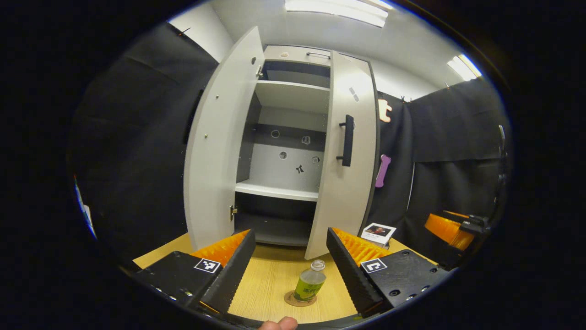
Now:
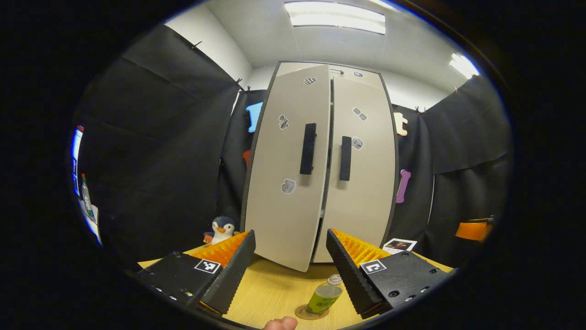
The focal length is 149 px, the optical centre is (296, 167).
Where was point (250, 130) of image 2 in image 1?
hidden
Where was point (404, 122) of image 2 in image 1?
[388, 109]
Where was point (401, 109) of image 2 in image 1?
[386, 97]
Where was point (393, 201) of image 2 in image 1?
[372, 185]
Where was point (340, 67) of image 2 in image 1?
[328, 53]
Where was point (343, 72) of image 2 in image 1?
[331, 58]
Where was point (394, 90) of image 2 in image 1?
[382, 78]
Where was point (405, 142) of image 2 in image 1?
[387, 128]
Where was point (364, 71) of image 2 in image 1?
[353, 58]
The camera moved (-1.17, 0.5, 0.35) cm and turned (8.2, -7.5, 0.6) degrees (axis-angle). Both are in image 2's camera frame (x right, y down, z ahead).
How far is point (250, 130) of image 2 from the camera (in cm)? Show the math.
In image 1: hidden, so can't triangulate
Depth by eye: about 128.0 cm
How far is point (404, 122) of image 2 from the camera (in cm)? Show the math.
In image 1: (388, 109)
Lens distortion: too large to triangulate
Depth by eye: about 94.4 cm
